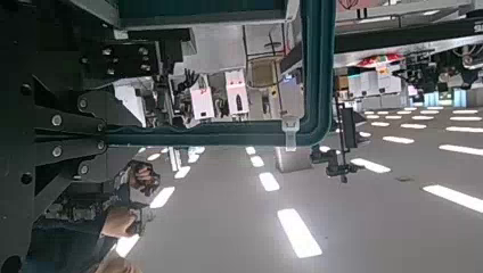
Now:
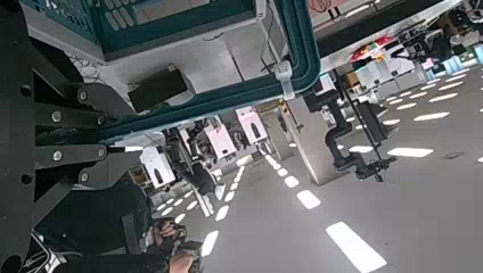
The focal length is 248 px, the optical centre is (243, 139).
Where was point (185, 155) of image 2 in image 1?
[168, 105]
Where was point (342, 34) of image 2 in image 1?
[361, 38]
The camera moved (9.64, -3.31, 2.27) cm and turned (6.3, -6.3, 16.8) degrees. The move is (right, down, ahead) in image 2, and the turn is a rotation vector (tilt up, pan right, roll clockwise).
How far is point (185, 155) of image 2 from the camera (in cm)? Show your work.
Match in image 1: (168, 105)
Lens distortion: small
Corrected for the turn = (168, 105) rotated by (-6.3, 6.3, -16.8) degrees = (194, 151)
Parallax in x = 194 − 185 = 9 px, too small to triangulate
Depth by eye ≈ 241.5 cm
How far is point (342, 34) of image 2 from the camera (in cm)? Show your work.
Match in image 1: (361, 38)
Lens distortion: small
Corrected for the turn = (361, 38) rotated by (-6.3, 6.3, -16.8) degrees = (358, 30)
Parallax in x = 358 − 342 = 16 px
Pixels from centre = 358 − 243 = 115 px
Depth = (focal length × move right − pixels from centre × move ahead) ÷ parallax = (248 × 9.64 − 115 × 2.27) ÷ 16 = (2390.72 − 261.05) ÷ 16 = 2129.67 ÷ 16 = 133.1 cm
